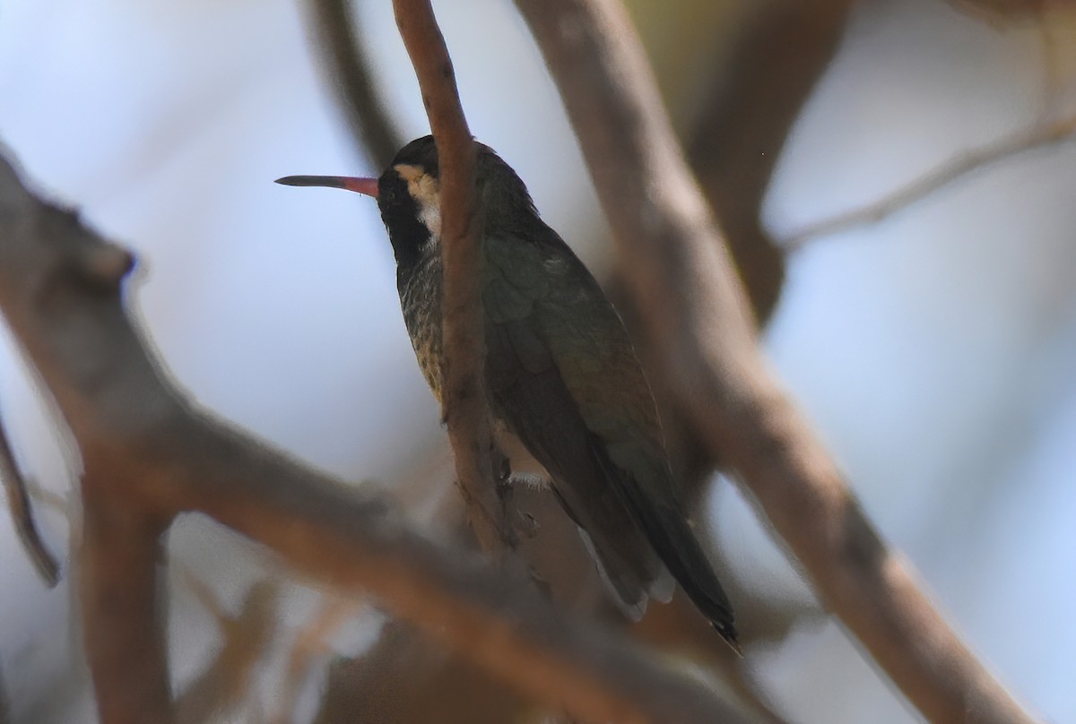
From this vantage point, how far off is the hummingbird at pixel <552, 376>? About 19.6 cm.
